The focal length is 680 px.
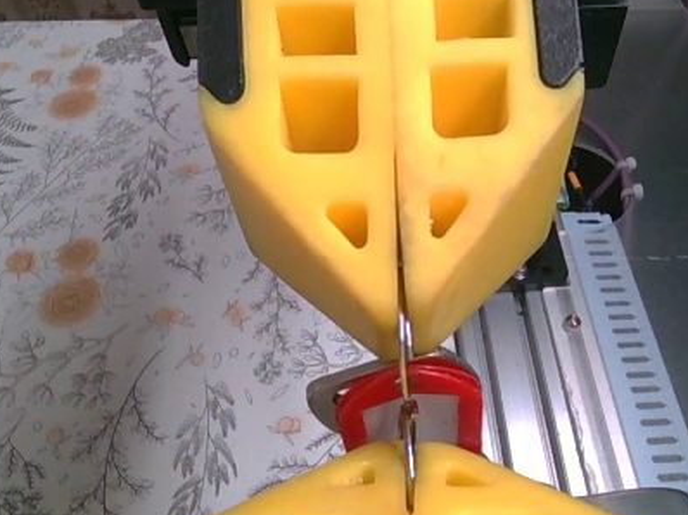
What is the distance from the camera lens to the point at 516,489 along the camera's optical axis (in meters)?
0.075

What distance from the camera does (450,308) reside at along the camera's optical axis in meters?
0.087

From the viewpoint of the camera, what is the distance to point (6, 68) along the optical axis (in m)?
0.638

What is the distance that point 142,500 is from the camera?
38.1 centimetres

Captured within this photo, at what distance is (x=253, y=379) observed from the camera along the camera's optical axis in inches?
16.74

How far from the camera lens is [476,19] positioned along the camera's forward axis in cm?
9.1

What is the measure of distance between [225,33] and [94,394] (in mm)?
378

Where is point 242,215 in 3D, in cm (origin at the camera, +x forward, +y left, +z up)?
(9.7, 1.4, 0.6)

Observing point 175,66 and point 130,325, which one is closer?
point 130,325

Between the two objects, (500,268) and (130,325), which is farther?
(130,325)

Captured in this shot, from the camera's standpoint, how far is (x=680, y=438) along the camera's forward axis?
0.387m

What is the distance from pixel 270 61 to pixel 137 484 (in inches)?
13.84

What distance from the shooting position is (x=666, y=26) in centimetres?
65.5

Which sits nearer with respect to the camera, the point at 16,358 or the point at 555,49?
the point at 555,49

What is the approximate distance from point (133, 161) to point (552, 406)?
371mm

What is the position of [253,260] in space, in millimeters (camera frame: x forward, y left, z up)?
(485, 64, -1)

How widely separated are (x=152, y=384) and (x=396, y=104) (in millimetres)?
375

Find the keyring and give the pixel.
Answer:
(403, 344)
